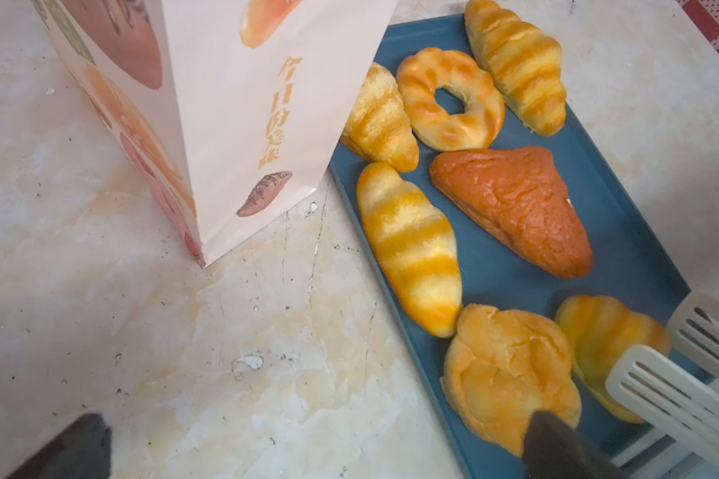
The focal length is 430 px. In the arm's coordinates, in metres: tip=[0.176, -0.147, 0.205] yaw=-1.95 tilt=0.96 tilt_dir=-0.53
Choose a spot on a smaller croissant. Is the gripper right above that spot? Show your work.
Smaller croissant: pixel (515, 51)
Spot straight below the gripper: (245, 438)
Offset right in the picture ≈ 0.228 m
Offset up in the picture ≈ 0.301 m
Picture right, in the arm's axes = (cos(yaw), sin(yaw)) = (cos(-1.95), sin(-1.95)) = (-0.370, -0.929)
Picture up, in the arm's axes = (-sin(yaw), cos(yaw)) = (0.929, -0.370)
Move = offset right * picture right + offset up * picture up = 0.228 * (-0.370, -0.929) + 0.301 * (0.929, -0.370) = (0.195, -0.323) m
Goal = tip + move = (0.176, -0.147) + (0.195, -0.323) = (0.371, -0.470) m
Length of the move = sqrt(0.195^2 + (-0.323)^2) = 0.377 m
Lined up (within 0.02 m)? 0.377 >= 0.02, so no
